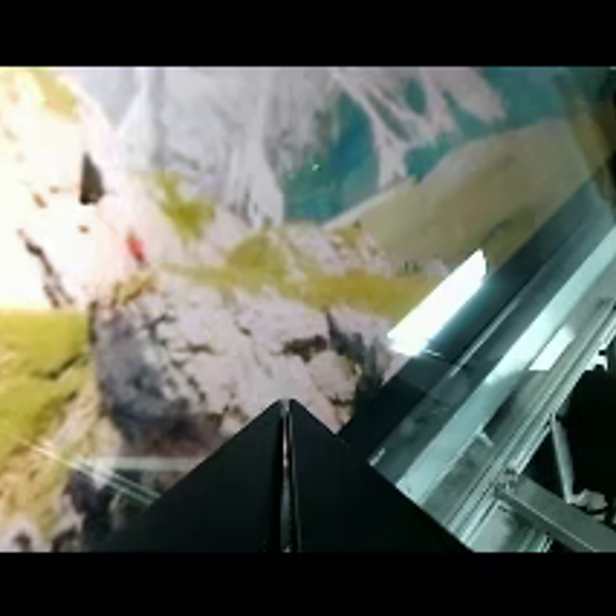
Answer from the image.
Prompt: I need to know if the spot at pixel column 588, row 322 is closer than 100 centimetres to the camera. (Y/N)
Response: Y.

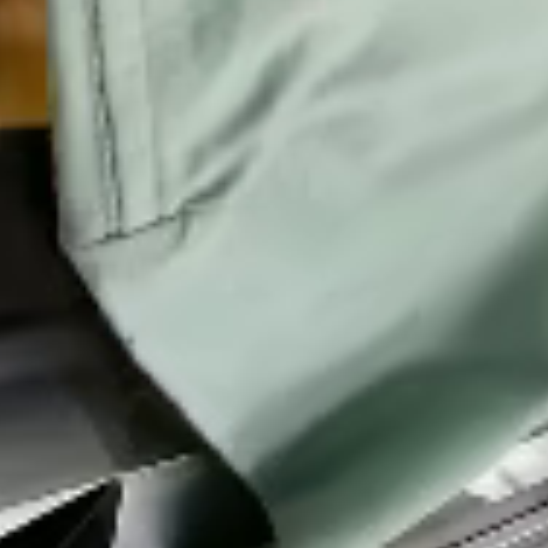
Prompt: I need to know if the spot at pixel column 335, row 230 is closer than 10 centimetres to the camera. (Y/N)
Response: N.

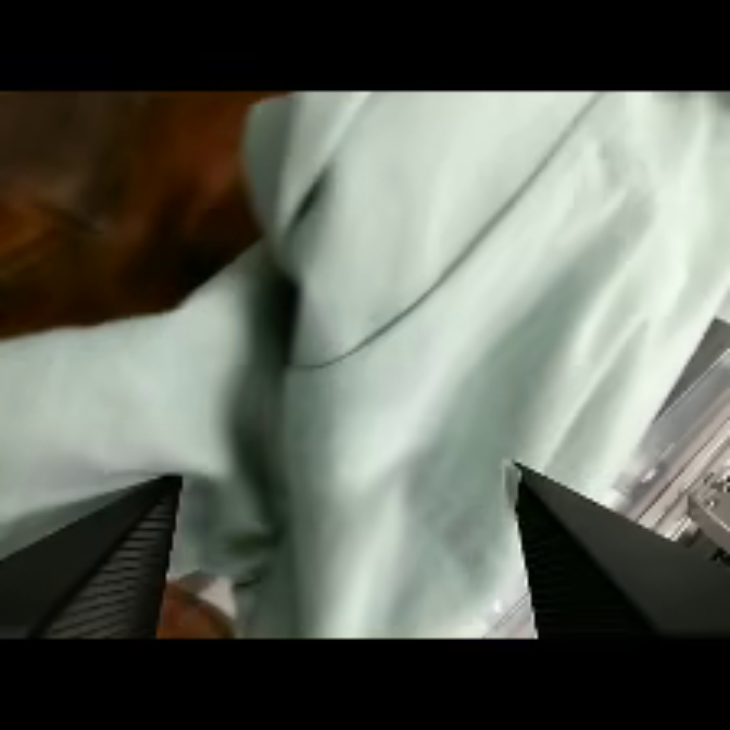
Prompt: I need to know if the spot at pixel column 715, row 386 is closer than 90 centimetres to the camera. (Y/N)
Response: Y.

